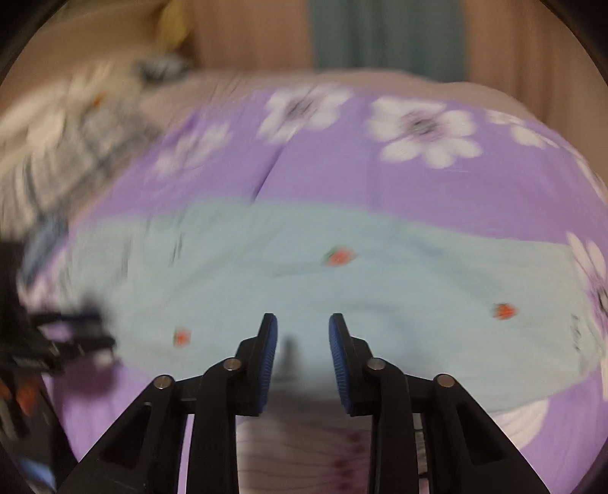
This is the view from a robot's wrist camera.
Operator: i need the depth for point [380, 316]
Robot: 14.5 cm
Operator: Depth estimate for point [298, 191], please.
Robot: 26.6 cm
Operator: So how far away from us is point [130, 211] in this picture?
Robot: 32.7 cm
Operator: Which is the closer of the two, point [373, 313] or point [261, 182]?
Robot: Point [373, 313]
Operator: i need the depth for point [265, 364]
Robot: 8.5 cm
Operator: Estimate how far point [373, 313] lies from point [195, 194] in the physical scene.
Robot: 29.6 cm
Operator: What is the depth value of point [195, 194]?
Robot: 31.3 cm
